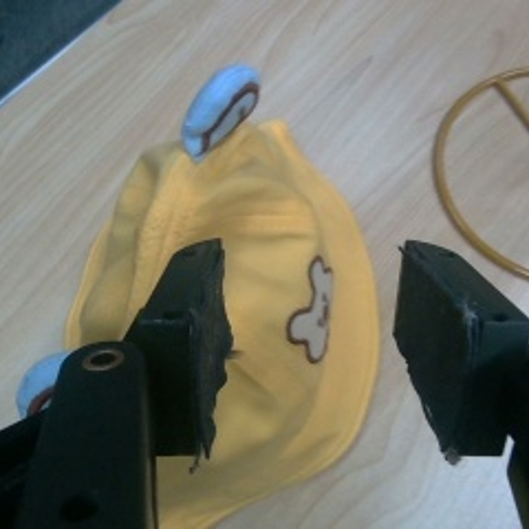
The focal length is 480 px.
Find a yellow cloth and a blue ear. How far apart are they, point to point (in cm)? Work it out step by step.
Yellow cloth: pixel (250, 197), depth: about 19.0 cm
Blue ear: pixel (225, 102), depth: about 17.2 cm
Gap in the image plane: about 3.3 cm
Depth gap = 19.0 - 17.2 = 1.8 cm
Distance = sqrt(gap in the image plane^2 + depth gap^2) = sqrt(3.3^2 + 1.8^2) = 3.8 cm
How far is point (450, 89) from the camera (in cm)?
33.1
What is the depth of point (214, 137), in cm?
18.2
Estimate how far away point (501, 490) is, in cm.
24.9
